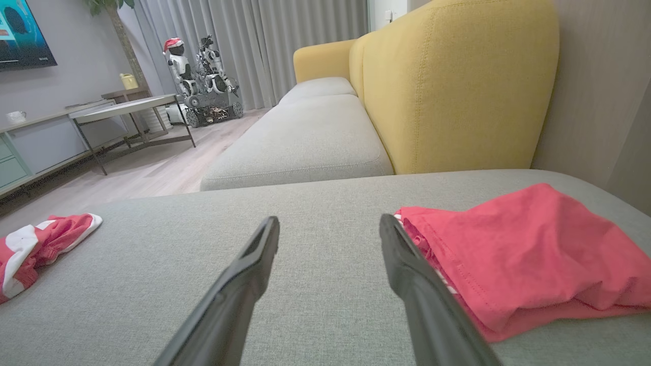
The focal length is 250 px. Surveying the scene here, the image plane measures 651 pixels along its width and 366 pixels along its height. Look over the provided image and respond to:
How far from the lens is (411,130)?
58.9 cm

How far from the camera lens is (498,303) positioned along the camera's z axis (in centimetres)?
19.3

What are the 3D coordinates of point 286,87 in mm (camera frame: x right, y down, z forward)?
(-574, -1690, 3634)

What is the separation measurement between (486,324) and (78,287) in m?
0.472

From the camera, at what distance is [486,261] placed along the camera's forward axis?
0.219 m

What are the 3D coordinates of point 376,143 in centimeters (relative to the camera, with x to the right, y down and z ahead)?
(15.5, -18.4, 76.5)

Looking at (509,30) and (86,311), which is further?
(509,30)

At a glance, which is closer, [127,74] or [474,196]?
[474,196]

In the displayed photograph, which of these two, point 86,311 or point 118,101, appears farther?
point 118,101

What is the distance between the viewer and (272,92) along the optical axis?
3.671 m

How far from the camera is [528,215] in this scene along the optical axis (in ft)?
0.808

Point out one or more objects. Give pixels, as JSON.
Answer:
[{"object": "white band", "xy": [22, 239]}]

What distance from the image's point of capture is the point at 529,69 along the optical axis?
0.478 metres

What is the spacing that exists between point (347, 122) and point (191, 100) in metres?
2.987

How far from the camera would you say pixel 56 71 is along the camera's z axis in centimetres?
216.0

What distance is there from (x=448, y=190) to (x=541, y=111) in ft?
1.117

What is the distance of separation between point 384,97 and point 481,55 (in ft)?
1.172

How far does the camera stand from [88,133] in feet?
6.857
